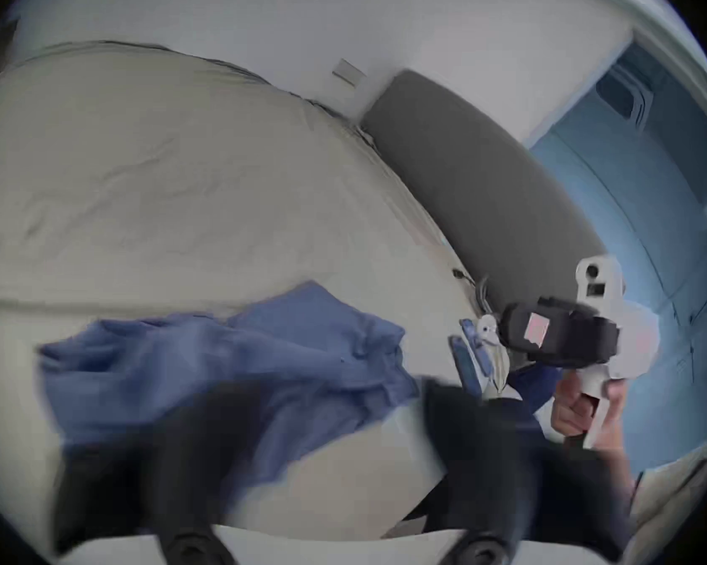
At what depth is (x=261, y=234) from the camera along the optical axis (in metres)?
0.29

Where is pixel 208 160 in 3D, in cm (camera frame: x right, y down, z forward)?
(-22.5, -18.9, 29.5)

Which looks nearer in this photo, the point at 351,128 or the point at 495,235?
the point at 495,235

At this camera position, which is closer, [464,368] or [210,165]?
[210,165]

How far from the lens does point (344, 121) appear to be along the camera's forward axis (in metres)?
1.16

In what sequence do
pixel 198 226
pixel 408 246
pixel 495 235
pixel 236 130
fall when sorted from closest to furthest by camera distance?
pixel 198 226 < pixel 236 130 < pixel 408 246 < pixel 495 235

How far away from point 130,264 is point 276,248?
18.1 centimetres

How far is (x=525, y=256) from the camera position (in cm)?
68.1

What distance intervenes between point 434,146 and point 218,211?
99.5cm

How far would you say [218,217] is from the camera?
25.9 centimetres

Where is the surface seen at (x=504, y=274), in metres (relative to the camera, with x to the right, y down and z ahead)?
(0.527, -0.022, 0.730)

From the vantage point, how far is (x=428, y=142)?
3.076 feet

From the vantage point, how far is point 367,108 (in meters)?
1.18

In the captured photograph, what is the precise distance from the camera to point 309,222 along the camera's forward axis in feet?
1.25

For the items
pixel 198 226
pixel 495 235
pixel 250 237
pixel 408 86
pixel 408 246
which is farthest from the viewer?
pixel 408 86

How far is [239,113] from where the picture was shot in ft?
1.46

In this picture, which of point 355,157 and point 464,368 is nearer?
point 464,368

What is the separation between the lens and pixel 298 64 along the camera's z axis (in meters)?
0.83

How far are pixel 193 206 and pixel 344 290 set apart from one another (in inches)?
9.23

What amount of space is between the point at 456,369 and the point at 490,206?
63.6cm

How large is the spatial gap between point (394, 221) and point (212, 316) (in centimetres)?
55.3

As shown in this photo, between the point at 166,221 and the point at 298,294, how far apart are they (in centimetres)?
17.5

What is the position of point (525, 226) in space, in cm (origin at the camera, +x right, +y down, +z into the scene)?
(59.8, -18.6, 67.9)
